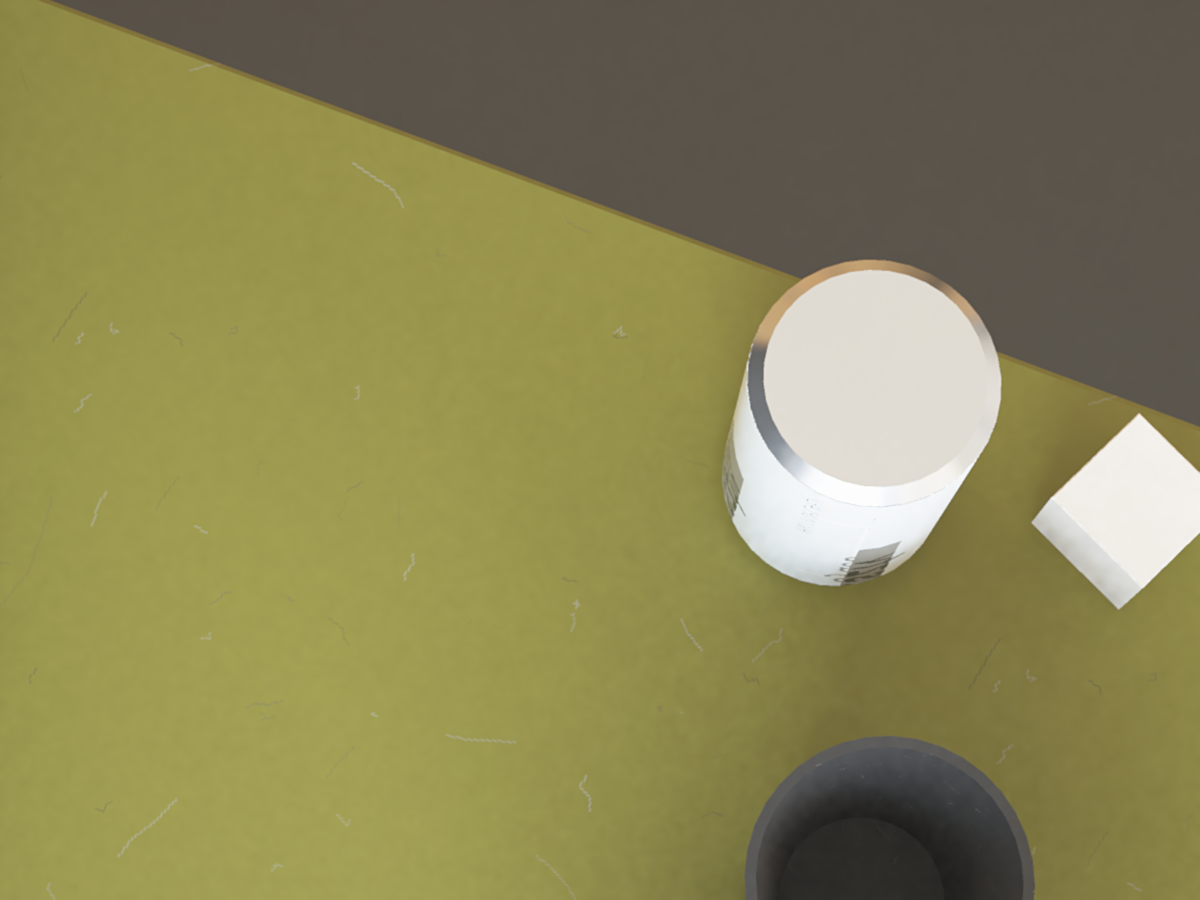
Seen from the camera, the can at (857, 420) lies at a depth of 29.4 inches.
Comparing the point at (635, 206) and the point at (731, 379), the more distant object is the point at (635, 206).
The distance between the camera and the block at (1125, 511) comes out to 32.7 inches.
